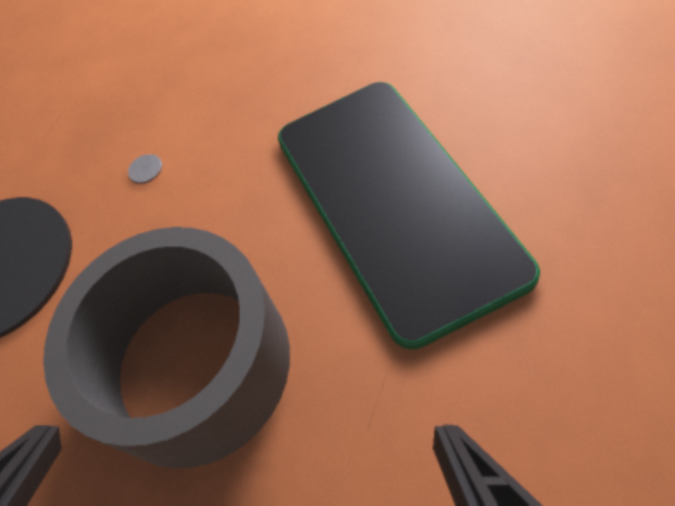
(1) From where this photo was taken, how far away is the phone? Answer in a sentence.
Solution: Seen from the camera, the phone lies at a depth of 28.5 cm.
(2) Relative to the claw's center line in the wrist camera, how far up or down is the phone? Answer in a sentence.
Solution: The up/down offset of the phone from the tool axis, in the tool frame, is 2.9 cm up.
(3) Before approaching the coin at x=145, y=169, how far must I move horizontally and vertically to be lined up? Answer in a sentence.
Solution: The horizontal and vertical correction to target the coin at x=145, y=169 is 7.6 cm left and 4.3 cm up.
(4) With depth held fixed, what translation aligns the gripper with the spot at pixel x=67, y=448? Answer in a sentence.
Solution: The planar move that aligns the end effector with the spot at pixel x=67, y=448 is 9.3 cm left and 7.1 cm down.
(5) What is the separation between the fingertips and the roll of tape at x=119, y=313? Answer in a sentence.
Solution: From the fingertips, the distance to the roll of tape comes to 14.1 cm.
(6) I need to line up with the phone. How far sideways? Answer in a sentence.
Solution: The lateral offset of the phone from the gripper fingertips is 7.0 cm right.
(7) The spot at pixel x=654, y=376: nearer than 42 cm to the end effector's fingertips? (yes/no)
Solution: yes
